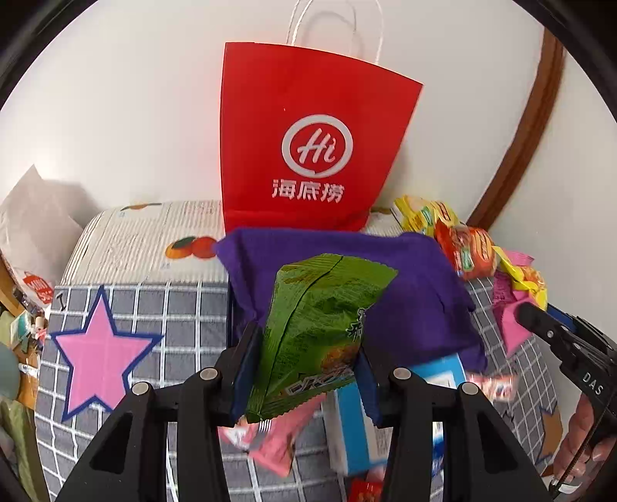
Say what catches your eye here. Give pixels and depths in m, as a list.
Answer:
- green snack bag (320, 321): 0.091 m
- red paper bag (309, 143): 0.246 m
- purple cloth (420, 294): 0.337 m

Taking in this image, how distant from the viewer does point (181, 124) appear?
28.0cm

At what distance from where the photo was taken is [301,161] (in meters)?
0.26

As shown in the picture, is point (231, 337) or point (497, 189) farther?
point (497, 189)

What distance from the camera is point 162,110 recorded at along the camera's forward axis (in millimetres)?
252

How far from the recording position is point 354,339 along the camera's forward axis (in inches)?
3.63

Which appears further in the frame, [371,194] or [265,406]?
[371,194]

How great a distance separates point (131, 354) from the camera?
0.20 metres

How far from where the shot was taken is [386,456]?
0.477 ft

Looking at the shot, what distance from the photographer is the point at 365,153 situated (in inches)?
10.44

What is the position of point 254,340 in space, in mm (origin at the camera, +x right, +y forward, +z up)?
(-22, 100, -32)

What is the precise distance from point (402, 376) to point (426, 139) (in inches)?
18.97

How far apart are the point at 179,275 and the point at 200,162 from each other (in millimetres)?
196

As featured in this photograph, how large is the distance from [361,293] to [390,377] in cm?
3.5

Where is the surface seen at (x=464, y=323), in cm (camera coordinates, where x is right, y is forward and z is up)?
(23.4, 28.4, -8.0)

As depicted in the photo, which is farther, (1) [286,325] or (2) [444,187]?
(2) [444,187]

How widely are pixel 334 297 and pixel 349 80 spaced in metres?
0.23

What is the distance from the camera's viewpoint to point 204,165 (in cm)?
34.8
